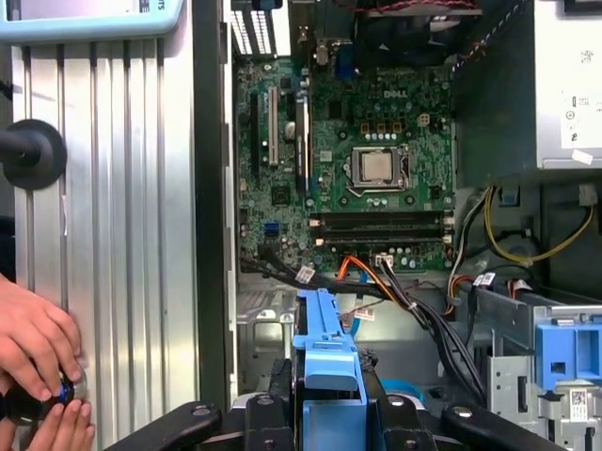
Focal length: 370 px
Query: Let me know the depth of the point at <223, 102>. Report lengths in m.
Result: approx. 0.271 m
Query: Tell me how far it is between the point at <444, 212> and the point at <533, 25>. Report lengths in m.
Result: approx. 0.192 m
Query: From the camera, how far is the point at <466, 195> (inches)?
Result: approx. 17.1 in
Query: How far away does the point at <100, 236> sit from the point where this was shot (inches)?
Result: approx. 17.4 in
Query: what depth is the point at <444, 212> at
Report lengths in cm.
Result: approx. 41.5 cm
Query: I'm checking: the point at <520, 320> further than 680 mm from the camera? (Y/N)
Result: N
